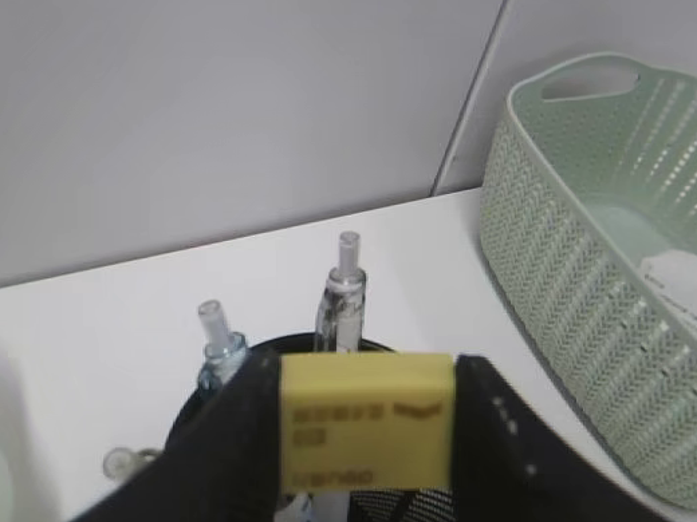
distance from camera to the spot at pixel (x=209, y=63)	258 millimeters
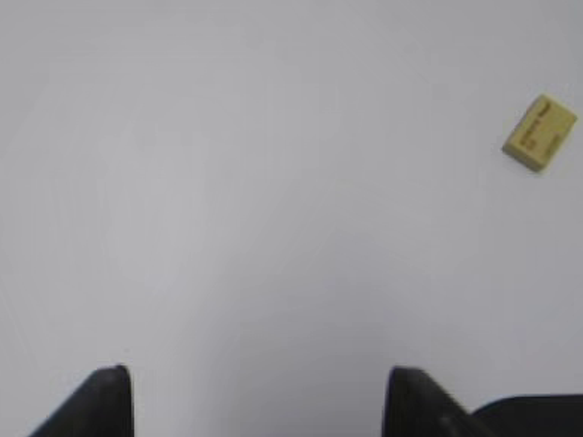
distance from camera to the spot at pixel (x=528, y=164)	373 millimeters
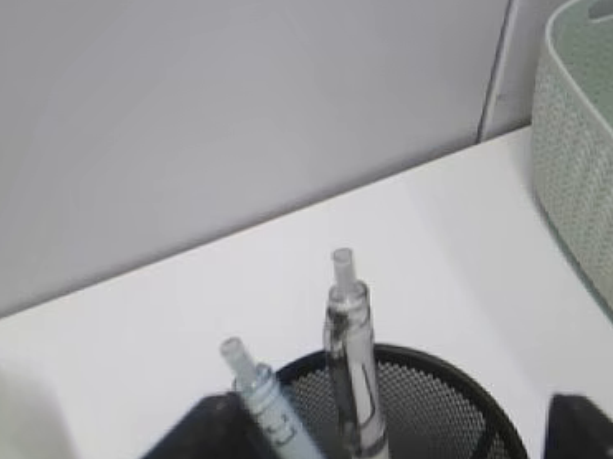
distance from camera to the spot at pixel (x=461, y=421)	221 millimeters
